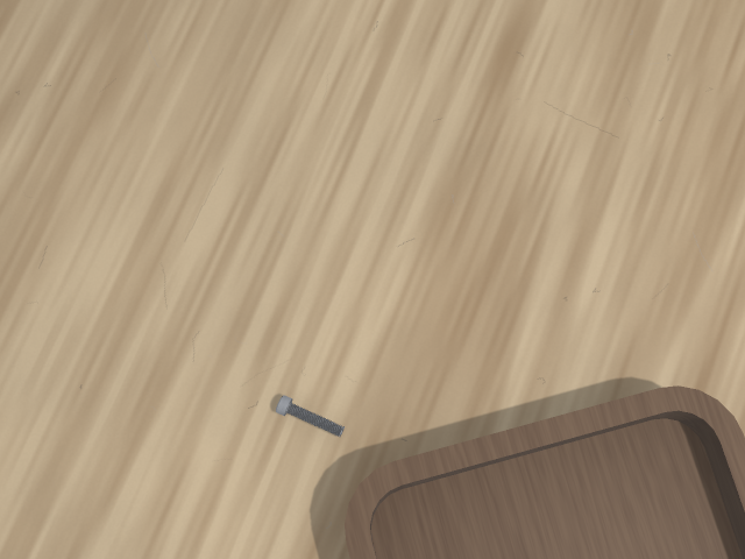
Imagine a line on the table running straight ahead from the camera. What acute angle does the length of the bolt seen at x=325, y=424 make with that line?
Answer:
62 degrees
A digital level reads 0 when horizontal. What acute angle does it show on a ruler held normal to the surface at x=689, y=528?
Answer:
90 degrees
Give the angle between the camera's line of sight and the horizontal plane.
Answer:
75 degrees
